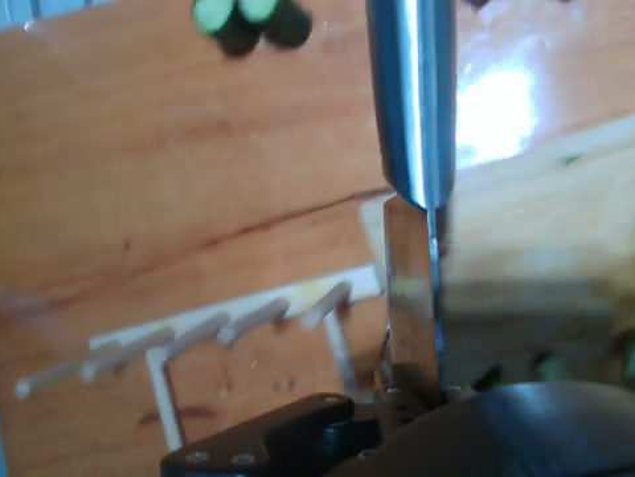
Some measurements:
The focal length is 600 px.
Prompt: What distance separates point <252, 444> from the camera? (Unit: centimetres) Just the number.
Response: 11.4

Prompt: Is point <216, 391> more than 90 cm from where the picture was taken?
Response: No.

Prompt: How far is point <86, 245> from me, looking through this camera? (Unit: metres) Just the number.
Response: 0.437

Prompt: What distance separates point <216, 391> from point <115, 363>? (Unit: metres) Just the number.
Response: 0.105

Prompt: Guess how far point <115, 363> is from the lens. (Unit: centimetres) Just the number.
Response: 32.9

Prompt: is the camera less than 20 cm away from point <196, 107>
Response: No.

